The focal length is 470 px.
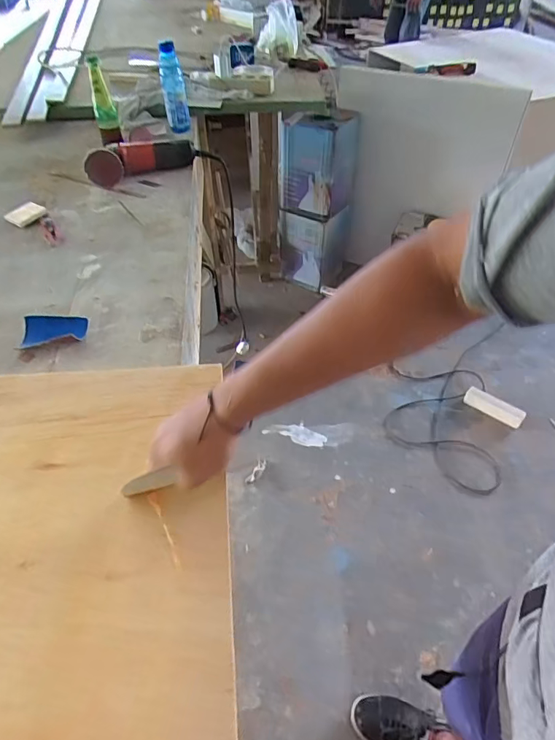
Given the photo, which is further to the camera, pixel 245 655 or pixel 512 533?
pixel 512 533

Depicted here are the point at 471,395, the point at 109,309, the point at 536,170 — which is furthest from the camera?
the point at 471,395

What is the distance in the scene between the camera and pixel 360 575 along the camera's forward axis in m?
1.290

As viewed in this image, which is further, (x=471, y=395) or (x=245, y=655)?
(x=471, y=395)

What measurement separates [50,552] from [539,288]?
1.650ft

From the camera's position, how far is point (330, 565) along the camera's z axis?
1307 mm

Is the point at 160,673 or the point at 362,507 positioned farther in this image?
the point at 362,507

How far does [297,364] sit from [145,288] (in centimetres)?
55.0

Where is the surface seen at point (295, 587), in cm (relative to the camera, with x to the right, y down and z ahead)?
(4.9, 58.8, 125.9)

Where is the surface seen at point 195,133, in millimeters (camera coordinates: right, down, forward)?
(-262, -751, 1489)

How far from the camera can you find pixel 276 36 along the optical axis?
2.051 metres

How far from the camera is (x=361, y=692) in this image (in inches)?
43.12

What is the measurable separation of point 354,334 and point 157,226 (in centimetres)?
76.3

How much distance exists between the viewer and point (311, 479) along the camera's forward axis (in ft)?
4.919

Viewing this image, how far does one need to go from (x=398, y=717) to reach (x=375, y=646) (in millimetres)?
157

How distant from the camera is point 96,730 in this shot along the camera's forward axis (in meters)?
0.385

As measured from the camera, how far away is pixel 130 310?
0.814m

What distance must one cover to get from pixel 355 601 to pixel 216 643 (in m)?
0.925

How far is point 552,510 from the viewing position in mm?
1433

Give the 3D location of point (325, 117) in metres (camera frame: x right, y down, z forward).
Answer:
(0.181, -0.951, 1.775)

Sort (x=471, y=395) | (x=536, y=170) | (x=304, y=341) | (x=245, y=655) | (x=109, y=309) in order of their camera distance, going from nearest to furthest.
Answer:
(x=536, y=170), (x=304, y=341), (x=109, y=309), (x=245, y=655), (x=471, y=395)

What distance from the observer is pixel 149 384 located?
66.2cm

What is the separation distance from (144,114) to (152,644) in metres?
1.555
